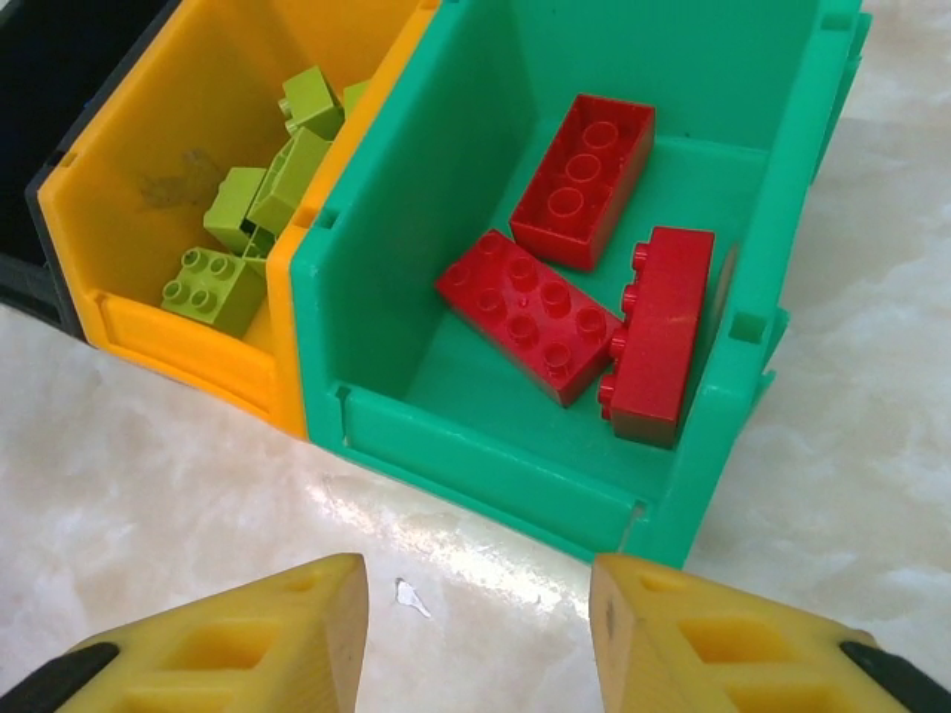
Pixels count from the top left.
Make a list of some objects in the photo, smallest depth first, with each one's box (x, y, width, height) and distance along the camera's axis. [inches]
- red toy brick: [597, 227, 118, 220]; 6.6 in
- red toy brick: [437, 230, 184, 176]; 7.9 in
- green plastic bin: [291, 0, 580, 566]; 8.1 in
- lime green toy brick: [247, 128, 84, 107]; 8.4 in
- red toy brick: [510, 95, 145, 175]; 8.4 in
- orange plastic bin: [39, 0, 401, 437]; 8.9 in
- lime green toy brick: [204, 168, 62, 86]; 9.6 in
- lime green toy brick: [162, 248, 104, 89]; 9.6 in
- lime green toy brick: [242, 227, 34, 51]; 9.7 in
- lime green toy brick: [343, 80, 27, 37]; 9.9 in
- lime green toy brick: [279, 67, 64, 74]; 10.2 in
- black plastic bin: [0, 0, 178, 339]; 11.8 in

